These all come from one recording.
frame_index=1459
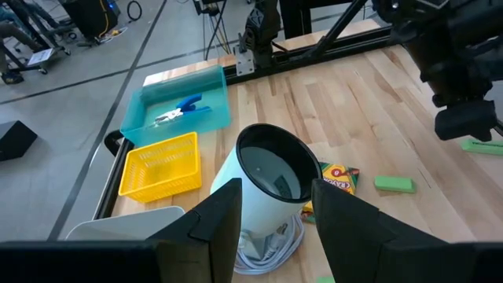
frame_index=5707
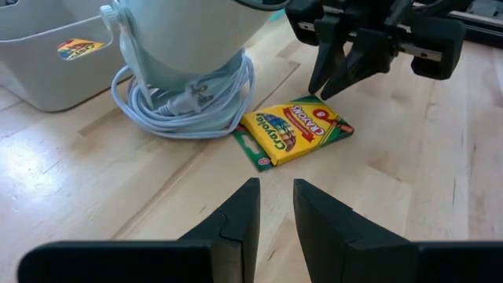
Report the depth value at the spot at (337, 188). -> 230 millimeters
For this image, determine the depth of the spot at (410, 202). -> 225 millimeters
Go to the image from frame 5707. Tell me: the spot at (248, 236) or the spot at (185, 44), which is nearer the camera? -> the spot at (248, 236)
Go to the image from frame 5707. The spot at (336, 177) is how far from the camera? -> 238 millimeters
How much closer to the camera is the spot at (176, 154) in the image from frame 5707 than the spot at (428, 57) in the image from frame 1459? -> 93 millimeters
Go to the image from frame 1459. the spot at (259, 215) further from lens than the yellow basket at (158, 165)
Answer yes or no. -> no
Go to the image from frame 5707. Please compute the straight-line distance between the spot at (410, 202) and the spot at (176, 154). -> 218 millimeters
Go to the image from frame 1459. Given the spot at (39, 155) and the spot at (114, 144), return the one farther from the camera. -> the spot at (39, 155)
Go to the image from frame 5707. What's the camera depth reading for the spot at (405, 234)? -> 203 millimeters
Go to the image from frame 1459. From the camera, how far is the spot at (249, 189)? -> 280 millimeters
